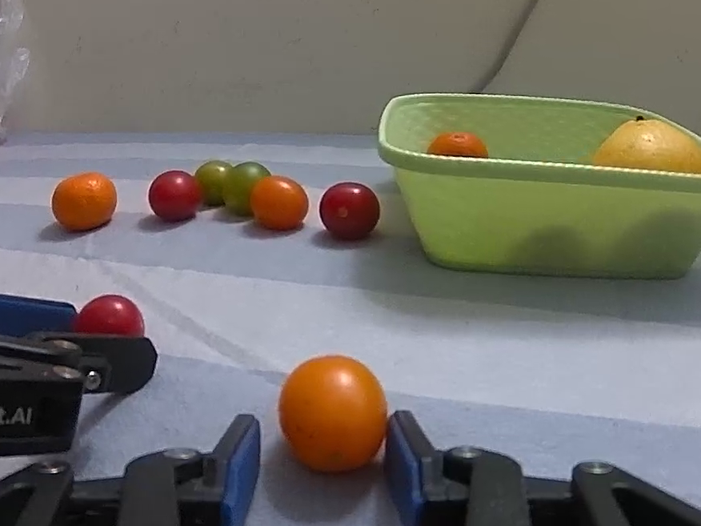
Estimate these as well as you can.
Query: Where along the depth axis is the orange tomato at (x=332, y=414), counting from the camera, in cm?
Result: 13.8 cm.
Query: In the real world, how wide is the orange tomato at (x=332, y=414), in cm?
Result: 2.7 cm.
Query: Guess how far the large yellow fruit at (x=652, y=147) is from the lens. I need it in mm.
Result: 229 mm.
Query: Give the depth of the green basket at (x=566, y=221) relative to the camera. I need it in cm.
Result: 23.0 cm.
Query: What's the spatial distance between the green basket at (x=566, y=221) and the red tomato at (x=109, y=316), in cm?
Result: 18.3 cm.
